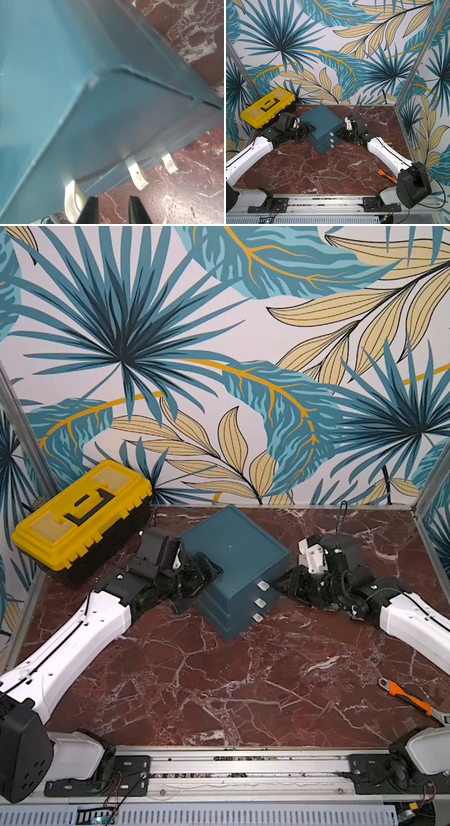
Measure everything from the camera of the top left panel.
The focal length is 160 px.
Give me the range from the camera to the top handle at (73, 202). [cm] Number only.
10.2
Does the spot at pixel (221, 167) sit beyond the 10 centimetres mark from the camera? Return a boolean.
True
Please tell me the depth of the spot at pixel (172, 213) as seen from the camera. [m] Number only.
0.245
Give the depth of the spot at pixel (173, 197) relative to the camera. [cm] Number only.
24.5
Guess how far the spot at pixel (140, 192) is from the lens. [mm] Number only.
288
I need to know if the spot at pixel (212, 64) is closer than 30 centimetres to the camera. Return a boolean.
True
